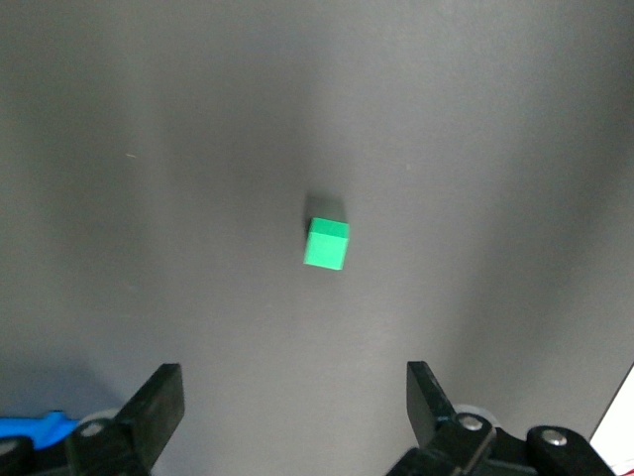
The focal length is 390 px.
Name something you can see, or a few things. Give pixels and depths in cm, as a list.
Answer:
- green cube (325,244): 36.8 cm

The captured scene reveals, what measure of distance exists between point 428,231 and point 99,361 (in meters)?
0.455

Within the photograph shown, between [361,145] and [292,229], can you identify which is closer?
[361,145]

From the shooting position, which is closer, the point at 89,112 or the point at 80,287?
the point at 89,112

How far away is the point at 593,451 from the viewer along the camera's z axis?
93 millimetres

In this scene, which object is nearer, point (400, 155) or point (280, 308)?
point (400, 155)

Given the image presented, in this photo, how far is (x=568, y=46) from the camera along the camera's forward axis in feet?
0.998

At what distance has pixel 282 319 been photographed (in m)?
0.452

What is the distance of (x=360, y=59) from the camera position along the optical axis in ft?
1.055

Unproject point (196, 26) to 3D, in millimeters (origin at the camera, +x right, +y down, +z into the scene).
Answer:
(-104, -181, 320)

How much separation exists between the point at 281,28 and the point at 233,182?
5.72 inches

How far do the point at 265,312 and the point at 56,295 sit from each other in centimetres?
25.8

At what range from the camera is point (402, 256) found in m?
0.402

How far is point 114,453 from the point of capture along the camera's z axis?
92 mm

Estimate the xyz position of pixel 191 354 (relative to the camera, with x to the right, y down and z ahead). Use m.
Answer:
(-0.164, 0.143, 0.488)

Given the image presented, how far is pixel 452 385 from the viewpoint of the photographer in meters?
0.476

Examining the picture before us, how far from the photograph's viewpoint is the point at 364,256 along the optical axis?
1.331 feet

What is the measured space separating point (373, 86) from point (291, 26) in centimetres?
8.4
